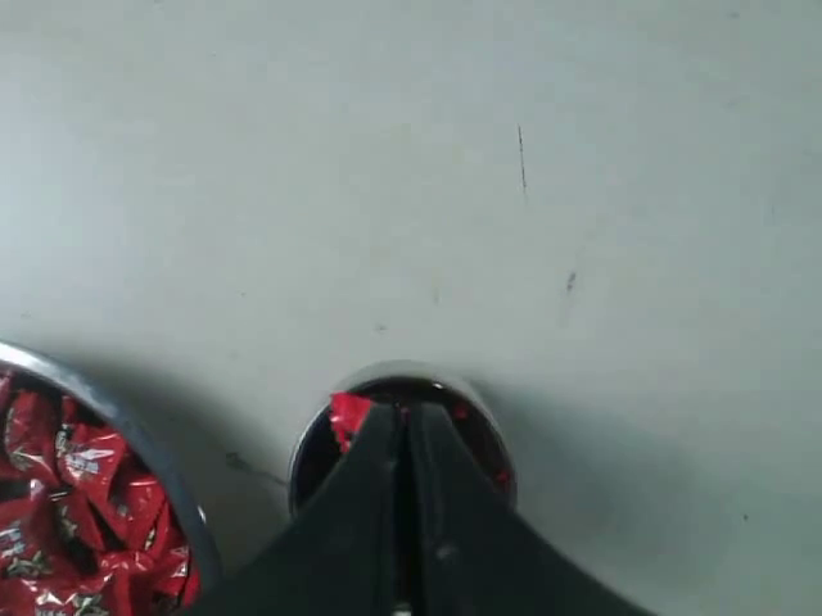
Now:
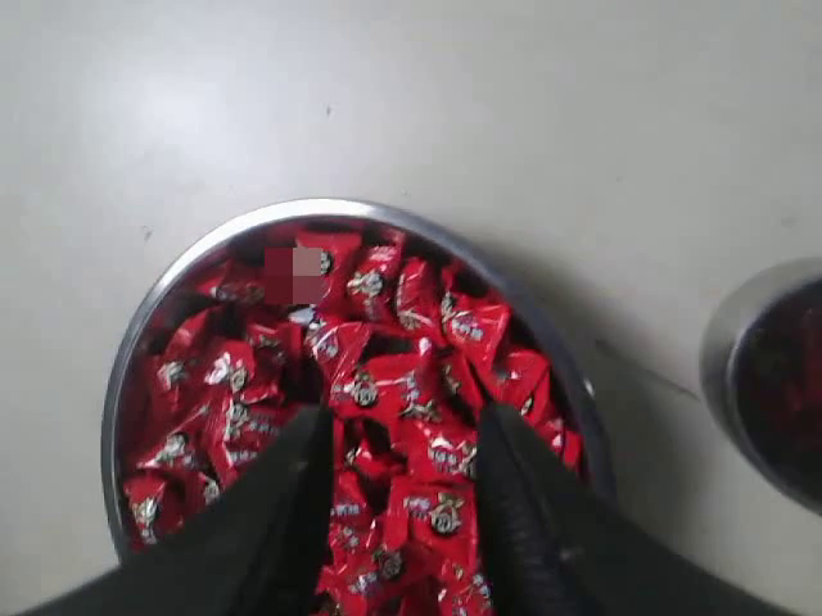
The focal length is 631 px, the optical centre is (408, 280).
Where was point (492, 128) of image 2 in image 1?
[115, 249]
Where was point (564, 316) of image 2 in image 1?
[196, 434]
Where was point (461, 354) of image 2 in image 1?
[79, 492]
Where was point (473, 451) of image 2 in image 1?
[85, 601]
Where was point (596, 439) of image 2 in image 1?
[210, 563]
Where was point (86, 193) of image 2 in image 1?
out of view
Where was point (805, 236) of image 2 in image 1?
[395, 341]
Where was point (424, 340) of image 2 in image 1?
[35, 482]
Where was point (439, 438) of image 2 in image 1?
[47, 594]
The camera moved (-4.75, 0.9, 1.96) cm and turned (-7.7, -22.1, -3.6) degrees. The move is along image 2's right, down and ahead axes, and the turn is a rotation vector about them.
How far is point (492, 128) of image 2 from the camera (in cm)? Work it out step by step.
In image 1: (115, 249)
Lens distortion: small
Corrected for the turn = (115, 249) rotated by (7.7, 22.1, 3.6) degrees = (380, 159)
Shift in x = 380 − 492 = -112 px
Pixels from centre = 380 − 408 = -28 px
Depth = (focal length × move right − pixels from centre × move ahead) / shift = (631 × (-4.75) − (-28) × 1.96) / (-112) = (-2997.25 − (-54.88)) / (-112) = -2942.37 / (-112) = 26.3 cm
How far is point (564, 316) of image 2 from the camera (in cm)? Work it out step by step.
In image 1: (196, 434)
Lens distortion: small
Corrected for the turn = (196, 434) rotated by (7.7, 22.1, 3.6) degrees = (443, 335)
Shift in x = 443 − 564 = -121 px
Pixels from centre = 443 − 408 = 35 px
Depth = (focal length × move right − pixels from centre × move ahead) / shift = (631 × (-4.75) − 35 × 1.96) / (-121) = (-2997.25 − 68.6) / (-121) = -3065.85 / (-121) = 25.3 cm
